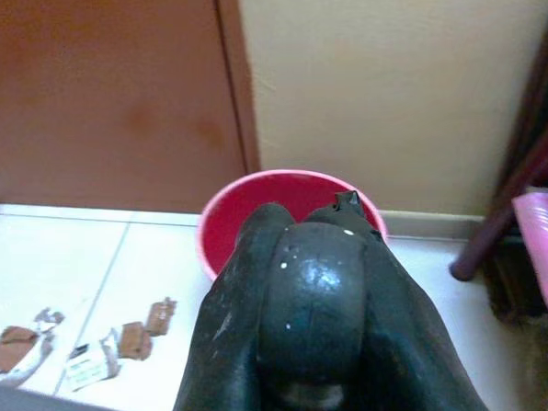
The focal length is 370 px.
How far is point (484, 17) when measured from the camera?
0.500 meters

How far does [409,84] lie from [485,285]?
0.479 m

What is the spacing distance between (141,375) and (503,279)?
72.8 cm

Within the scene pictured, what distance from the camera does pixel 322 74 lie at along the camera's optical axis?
60.9cm

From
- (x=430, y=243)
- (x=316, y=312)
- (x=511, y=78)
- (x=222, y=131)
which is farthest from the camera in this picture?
(x=430, y=243)

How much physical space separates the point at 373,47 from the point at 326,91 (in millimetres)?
107

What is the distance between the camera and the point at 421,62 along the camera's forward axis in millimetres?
564

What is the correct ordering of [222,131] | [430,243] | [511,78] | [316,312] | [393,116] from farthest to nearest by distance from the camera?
[430,243], [222,131], [393,116], [511,78], [316,312]

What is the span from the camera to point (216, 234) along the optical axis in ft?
2.188

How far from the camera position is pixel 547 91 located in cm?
50.6

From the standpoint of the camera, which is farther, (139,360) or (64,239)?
(64,239)

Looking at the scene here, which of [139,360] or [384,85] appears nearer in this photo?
[384,85]

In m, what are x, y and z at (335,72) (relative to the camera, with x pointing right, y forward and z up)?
(0.100, 0.602, 0.218)

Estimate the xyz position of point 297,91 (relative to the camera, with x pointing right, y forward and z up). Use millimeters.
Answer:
(41, 644, 199)

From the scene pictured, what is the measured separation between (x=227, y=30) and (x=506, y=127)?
1.614 ft

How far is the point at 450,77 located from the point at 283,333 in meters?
0.628

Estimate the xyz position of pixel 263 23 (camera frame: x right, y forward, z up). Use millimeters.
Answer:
(-16, 558, 277)

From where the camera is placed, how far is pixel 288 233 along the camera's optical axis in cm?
6.5

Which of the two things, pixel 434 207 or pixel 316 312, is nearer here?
pixel 316 312

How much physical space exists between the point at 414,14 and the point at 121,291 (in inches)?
31.66

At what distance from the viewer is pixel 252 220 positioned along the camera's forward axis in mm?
79

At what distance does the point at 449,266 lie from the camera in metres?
0.835

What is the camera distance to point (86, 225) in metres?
0.992
